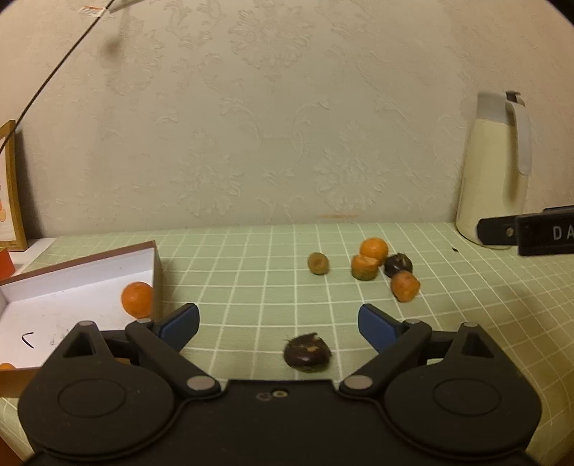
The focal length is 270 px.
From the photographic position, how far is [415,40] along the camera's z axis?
1.092ft

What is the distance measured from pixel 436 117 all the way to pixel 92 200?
0.73 meters

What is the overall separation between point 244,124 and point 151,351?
16.75 inches

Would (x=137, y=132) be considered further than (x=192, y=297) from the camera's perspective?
Yes

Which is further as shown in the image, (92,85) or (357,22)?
(92,85)

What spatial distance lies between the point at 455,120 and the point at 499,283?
1.032 feet

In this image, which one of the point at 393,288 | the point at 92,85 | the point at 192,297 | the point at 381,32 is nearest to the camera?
the point at 393,288

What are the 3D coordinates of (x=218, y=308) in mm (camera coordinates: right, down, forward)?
(-71, 74, 288)

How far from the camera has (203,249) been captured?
0.41 meters

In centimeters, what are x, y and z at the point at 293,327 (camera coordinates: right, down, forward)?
(1.1, 8.4, 25.9)

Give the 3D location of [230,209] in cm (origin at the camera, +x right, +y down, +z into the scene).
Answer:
(-9.7, -6.3, 49.6)

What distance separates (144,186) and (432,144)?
56.6cm

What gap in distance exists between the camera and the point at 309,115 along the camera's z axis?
415 millimetres

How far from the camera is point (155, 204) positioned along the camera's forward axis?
0.49m

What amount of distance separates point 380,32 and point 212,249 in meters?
0.47

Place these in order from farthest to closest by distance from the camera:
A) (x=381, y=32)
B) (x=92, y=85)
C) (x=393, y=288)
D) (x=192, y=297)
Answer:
1. (x=92, y=85)
2. (x=381, y=32)
3. (x=192, y=297)
4. (x=393, y=288)

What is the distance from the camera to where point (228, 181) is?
0.47 metres

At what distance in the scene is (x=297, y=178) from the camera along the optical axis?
466mm

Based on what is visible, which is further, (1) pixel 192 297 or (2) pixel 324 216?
(2) pixel 324 216

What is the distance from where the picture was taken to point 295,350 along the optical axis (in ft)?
0.69

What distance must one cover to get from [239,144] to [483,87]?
1.664 ft

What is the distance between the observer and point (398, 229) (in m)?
0.44

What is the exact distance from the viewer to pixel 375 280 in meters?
0.32
